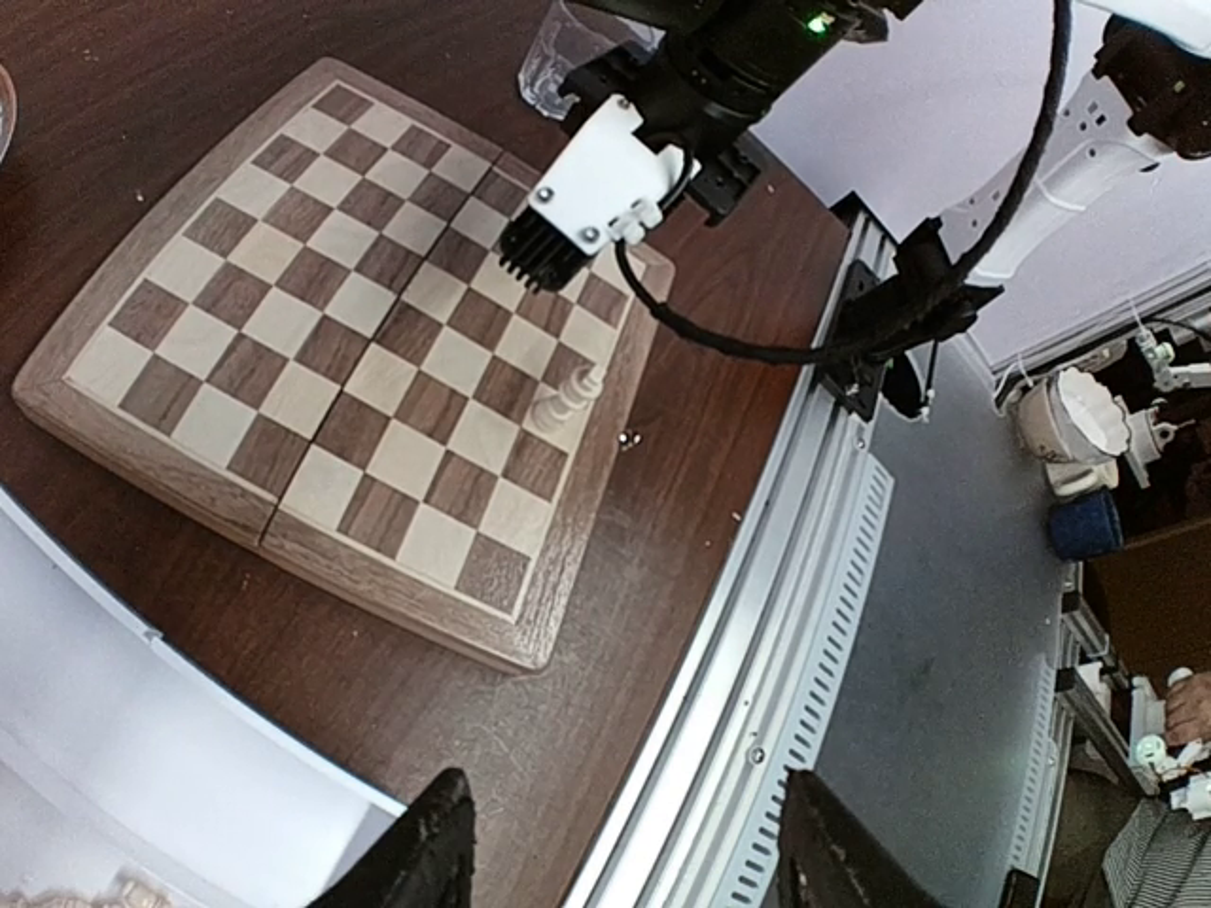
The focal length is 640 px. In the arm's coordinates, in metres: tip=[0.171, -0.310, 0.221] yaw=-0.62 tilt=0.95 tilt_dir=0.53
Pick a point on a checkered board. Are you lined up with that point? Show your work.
Checkered board: at (322, 367)
Spot straight below the gripper: (394, 747)
Offset right in the picture ≈ -0.062 m
Offset up in the picture ≈ 0.166 m
Picture right, in the arm's axes = (cos(yaw), sin(yaw)) = (cos(-0.62), sin(-0.62)) = (0.814, -0.581)
Picture up, in the arm's axes = (-sin(yaw), cos(yaw)) = (0.581, 0.814)
Move = offset right * picture right + offset up * picture up = -0.062 * (0.814, -0.581) + 0.166 * (0.581, 0.814) = (0.046, 0.171) m
New position = tip + move = (0.171, -0.310) + (0.046, 0.171) = (0.217, -0.139) m
Length of the move = sqrt(0.046^2 + 0.171^2) = 0.177 m
Lined up (within 0.02 m)? 0.177 >= 0.02, so no
